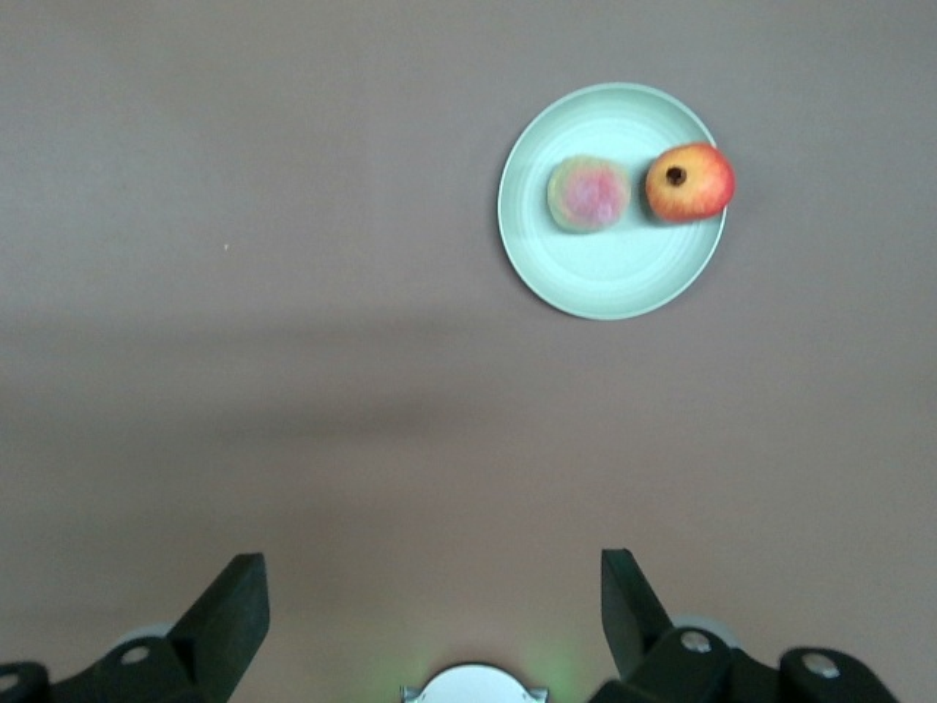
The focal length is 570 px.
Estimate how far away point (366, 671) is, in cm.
70.3
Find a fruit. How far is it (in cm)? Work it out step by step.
Location: (691, 179)
Edge pixels: (646, 193), (732, 171)
Span in the image = √((732 − 646)² + (193 − 171)²) = 89 px
True span ≈ 7.5 cm
Distance = focal length × true span / span in the image = 570 × 7.5 / 89 = 48.0 cm
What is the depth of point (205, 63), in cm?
56.2
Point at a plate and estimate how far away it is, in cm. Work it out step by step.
Location: (620, 271)
Edge pixels: (591, 87), (628, 317)
Span in the image = √((628 − 591)² + (317 − 87)²) = 233 px
True span ≈ 22.7 cm
Distance = focal length × true span / span in the image = 570 × 22.7 / 233 = 55.5 cm
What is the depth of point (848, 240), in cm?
57.6
